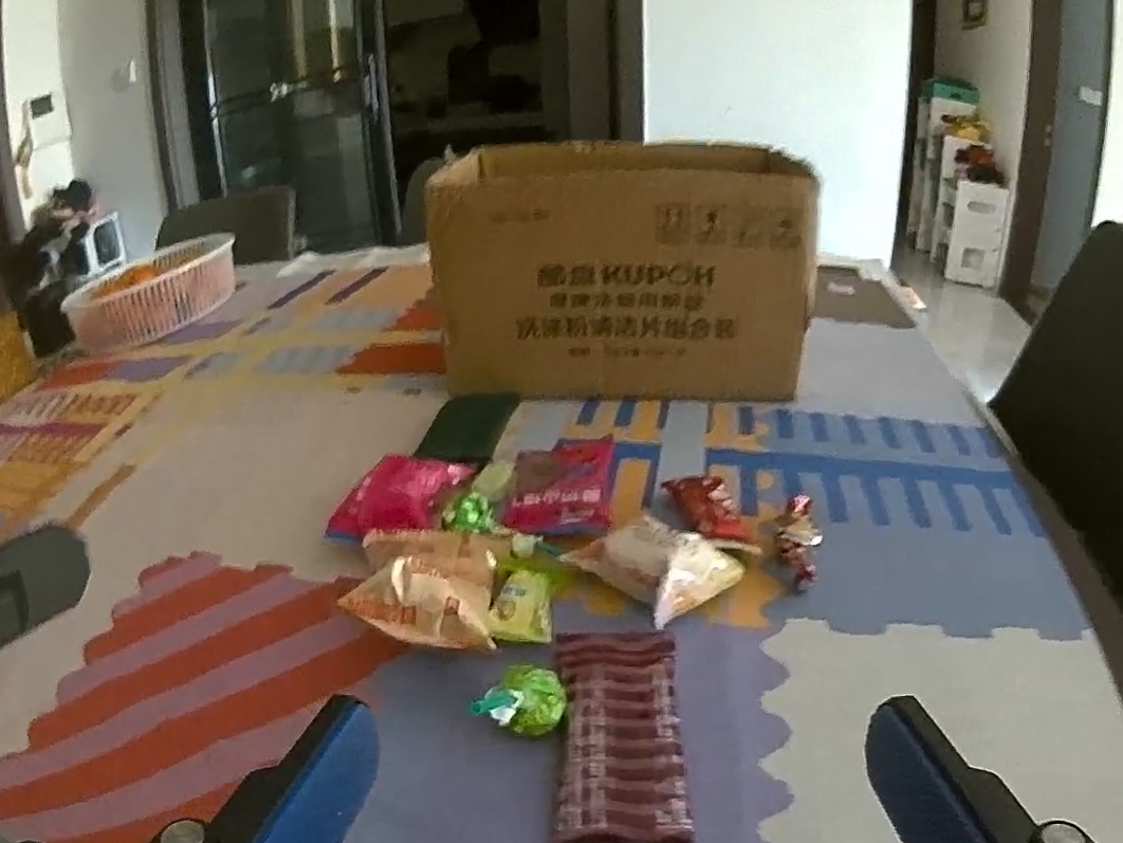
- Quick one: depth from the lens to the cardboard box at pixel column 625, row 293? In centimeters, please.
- 37.2 cm
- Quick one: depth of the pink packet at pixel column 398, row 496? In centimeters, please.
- 29.8 cm
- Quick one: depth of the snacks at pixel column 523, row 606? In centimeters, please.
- 25.8 cm
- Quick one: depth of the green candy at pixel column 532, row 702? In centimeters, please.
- 21.5 cm
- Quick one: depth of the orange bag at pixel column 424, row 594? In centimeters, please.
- 23.3 cm
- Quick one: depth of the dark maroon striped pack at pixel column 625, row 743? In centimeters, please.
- 21.3 cm
